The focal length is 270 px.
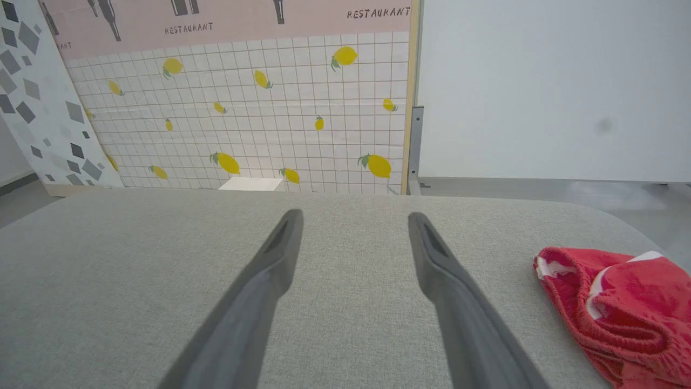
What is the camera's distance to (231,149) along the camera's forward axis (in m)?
1.022

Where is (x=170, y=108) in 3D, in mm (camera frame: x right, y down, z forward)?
(-653, -313, 977)

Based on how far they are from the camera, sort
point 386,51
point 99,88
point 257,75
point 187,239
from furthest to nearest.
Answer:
point 99,88 > point 257,75 > point 386,51 > point 187,239

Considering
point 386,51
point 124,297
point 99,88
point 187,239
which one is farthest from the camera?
point 99,88

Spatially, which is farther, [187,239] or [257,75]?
[257,75]

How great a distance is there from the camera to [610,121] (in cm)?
93.2

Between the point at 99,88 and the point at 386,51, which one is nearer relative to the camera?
the point at 386,51

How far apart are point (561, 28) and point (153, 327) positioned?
1237 millimetres

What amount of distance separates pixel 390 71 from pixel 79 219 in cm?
80.2

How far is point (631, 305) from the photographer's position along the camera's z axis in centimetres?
21.8

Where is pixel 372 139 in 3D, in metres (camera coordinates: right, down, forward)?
(0.090, -0.184, 0.911)

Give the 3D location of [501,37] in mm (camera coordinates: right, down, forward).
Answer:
(514, -514, 867)

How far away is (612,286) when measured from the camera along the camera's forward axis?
8.92 inches

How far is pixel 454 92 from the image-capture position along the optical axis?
3.194ft

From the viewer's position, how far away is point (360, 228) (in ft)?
1.215

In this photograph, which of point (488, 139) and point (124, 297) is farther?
point (488, 139)

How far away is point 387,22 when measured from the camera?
2.429 feet

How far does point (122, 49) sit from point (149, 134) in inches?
12.02

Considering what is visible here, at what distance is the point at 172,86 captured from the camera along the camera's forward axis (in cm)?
93.3

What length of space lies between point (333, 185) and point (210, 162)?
50.8 centimetres

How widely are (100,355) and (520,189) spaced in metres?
1.308

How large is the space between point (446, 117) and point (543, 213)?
0.709 metres

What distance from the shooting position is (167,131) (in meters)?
1.028
